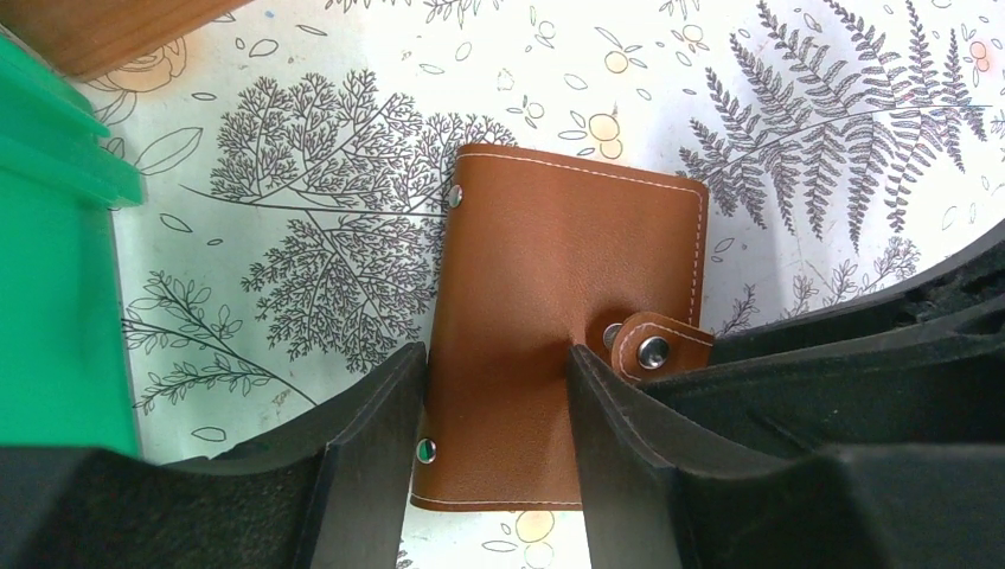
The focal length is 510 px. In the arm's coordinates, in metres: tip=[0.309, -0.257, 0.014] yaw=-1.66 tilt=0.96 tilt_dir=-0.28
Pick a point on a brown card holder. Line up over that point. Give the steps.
Brown card holder: pixel (574, 248)
Going straight down, the gripper lands at: (497, 354)
Offset right in the picture ≈ 0.022 m
Offset up in the picture ≈ 0.031 m
Picture right, in the arm's axes = (cos(yaw), sin(yaw)) = (cos(-1.66), sin(-1.66)) = (-0.089, -0.996)
Picture up, in the arm's axes = (-sin(yaw), cos(yaw)) = (0.996, -0.089)
Move = offset right × picture right + offset up × picture up = 0.022 × (-0.089, -0.996) + 0.031 × (0.996, -0.089) = (0.029, -0.025) m
Goal = tip + move = (0.309, -0.257) + (0.029, -0.025) = (0.338, -0.282) m
Length of the move = √(0.029² + (-0.025)²) = 0.038 m
Already lined up (within 0.02 m)? 0.038 ≥ 0.02, so no
